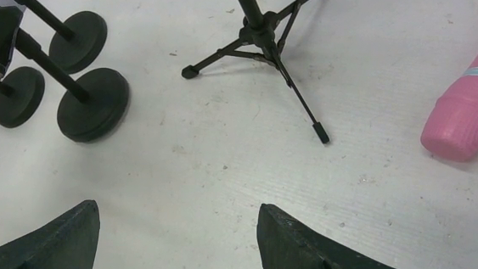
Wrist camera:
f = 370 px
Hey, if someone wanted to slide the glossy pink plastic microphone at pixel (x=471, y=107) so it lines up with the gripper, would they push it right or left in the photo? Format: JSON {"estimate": "left"}
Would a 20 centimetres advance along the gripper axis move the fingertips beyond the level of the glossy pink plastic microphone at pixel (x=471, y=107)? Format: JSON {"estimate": true}
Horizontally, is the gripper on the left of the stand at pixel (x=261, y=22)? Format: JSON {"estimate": true}
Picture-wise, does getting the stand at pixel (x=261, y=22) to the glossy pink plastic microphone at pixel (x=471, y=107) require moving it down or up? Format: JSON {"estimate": "down"}
